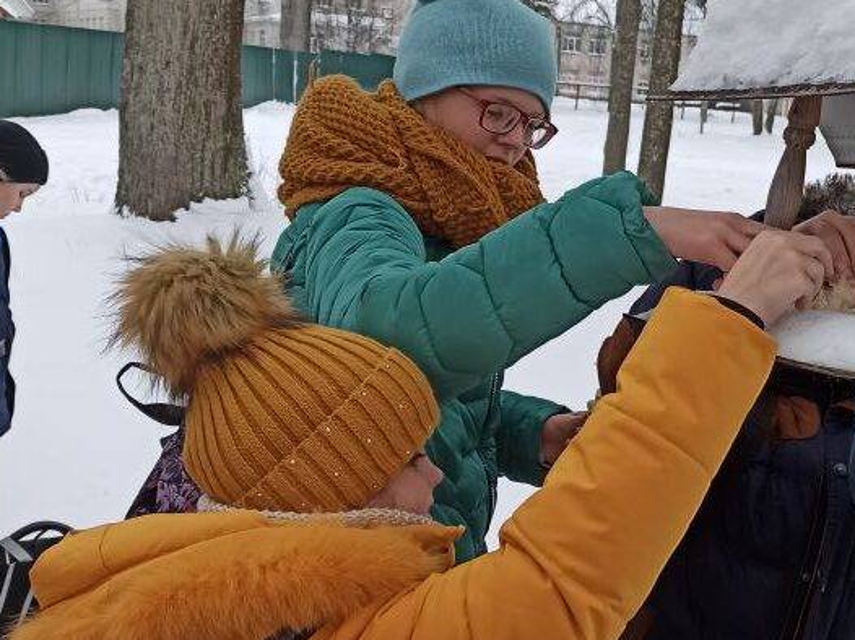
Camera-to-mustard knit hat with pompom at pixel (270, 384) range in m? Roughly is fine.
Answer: 1.3 m
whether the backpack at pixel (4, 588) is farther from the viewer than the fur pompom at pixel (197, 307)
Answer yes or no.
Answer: Yes
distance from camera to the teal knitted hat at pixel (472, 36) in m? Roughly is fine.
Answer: 1.7 m
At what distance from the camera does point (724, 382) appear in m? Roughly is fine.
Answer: 1.2 m
